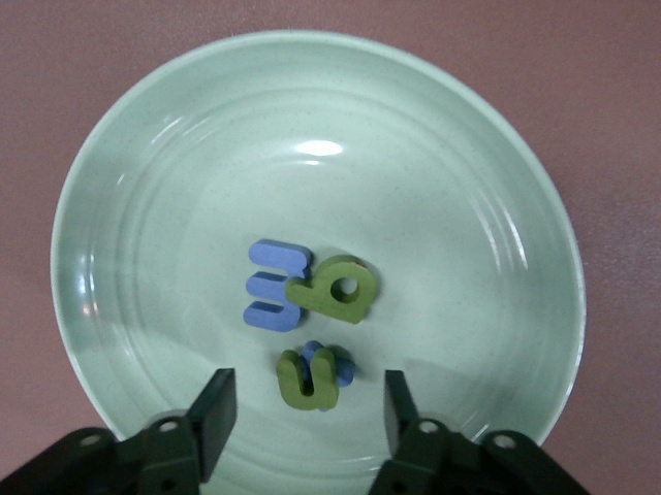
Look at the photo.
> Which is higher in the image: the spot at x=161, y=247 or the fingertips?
the spot at x=161, y=247
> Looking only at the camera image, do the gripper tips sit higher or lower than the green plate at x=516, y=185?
lower
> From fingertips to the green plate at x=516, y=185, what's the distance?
11.5 centimetres
